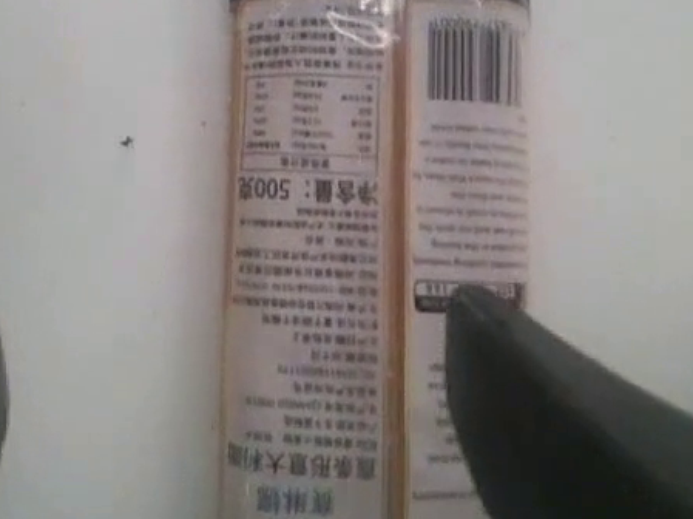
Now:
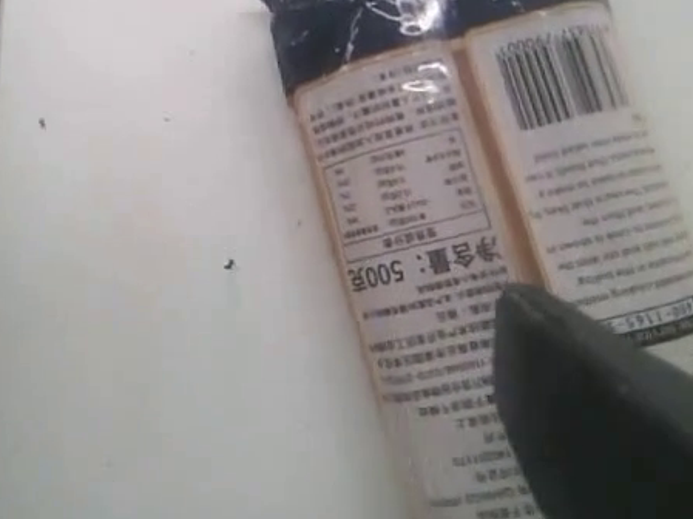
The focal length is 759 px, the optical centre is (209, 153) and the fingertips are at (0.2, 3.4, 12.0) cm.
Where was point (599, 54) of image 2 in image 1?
[511, 54]
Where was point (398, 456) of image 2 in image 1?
[229, 352]
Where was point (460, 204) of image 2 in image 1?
[358, 147]
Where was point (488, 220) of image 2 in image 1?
[376, 168]
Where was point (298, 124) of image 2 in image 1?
[235, 29]
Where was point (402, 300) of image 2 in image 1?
[280, 216]
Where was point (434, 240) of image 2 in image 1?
[325, 171]
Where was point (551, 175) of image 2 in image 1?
[440, 145]
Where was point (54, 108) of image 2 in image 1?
out of view
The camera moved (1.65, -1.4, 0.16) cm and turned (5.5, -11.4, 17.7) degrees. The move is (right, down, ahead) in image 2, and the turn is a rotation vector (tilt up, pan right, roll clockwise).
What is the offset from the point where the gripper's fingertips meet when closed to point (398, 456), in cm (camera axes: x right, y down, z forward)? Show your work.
In image 1: (229, 352)
Lens distortion: small
Without the rotation = (229, 352) rotated by (-5.5, 11.4, -17.7) degrees = (460, 399)
Shift in x = 460 - 398 = 62 px
Pixels from centre = 460 - 209 = 251 px
Depth = (focal length × move right - pixels from centre × move ahead) / shift = (759 × 1.65 - 251 × 0.16) / 62 = (1252.35 - 40.16) / 62 = 1212.19 / 62 = 19.6 cm
Right of the camera = (x - centre x) × depth / focal length = (398 - 209) × 19.6 / 759 = 4.9 cm
Down from the camera = (y - centre y) × depth / focal length = (456 - 153) × 19.6 / 759 = 7.8 cm
From the fingertips = (right, down, depth) - fingertips = (4.9, 7.8, 19.6) - (0.2, 3.4, 12.0) = (4.7, 4.4, 7.6) cm
Between the fingers? no
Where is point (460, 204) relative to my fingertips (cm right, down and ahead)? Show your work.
In image 1: (358, 147)
Lens distortion: small
Without the rotation = (358, 147) rotated by (-5.5, 11.4, -17.7) degrees = (523, 149)
Shift in x = 523 - 460 = 63 px
Pixels from centre = 523 - 209 = 314 px
Depth = (focal length × move right - pixels from centre × move ahead) / shift = (759 × 1.65 - 314 × 0.16) / 63 = (1252.35 - 50.24) / 63 = 1202.11 / 63 = 19.1 cm
Right of the camera = (x - centre x) × depth / focal length = (460 - 209) × 19.1 / 759 = 6.3 cm
Down from the camera = (y - centre y) × depth / focal length = (204 - 153) × 19.1 / 759 = 1.3 cm
From the fingertips = (right, down, depth) - fingertips = (6.3, 1.3, 19.1) - (0.2, 3.4, 12.0) = (6.1, -2.1, 7.1) cm
Between the fingers? no
